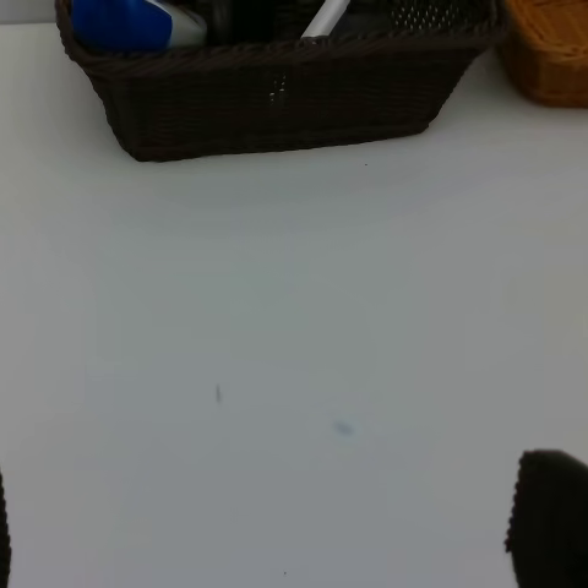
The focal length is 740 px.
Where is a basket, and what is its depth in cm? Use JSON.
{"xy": [292, 92], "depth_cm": 49.7}
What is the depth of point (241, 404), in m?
0.417
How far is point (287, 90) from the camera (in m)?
0.495
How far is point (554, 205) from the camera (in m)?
0.528
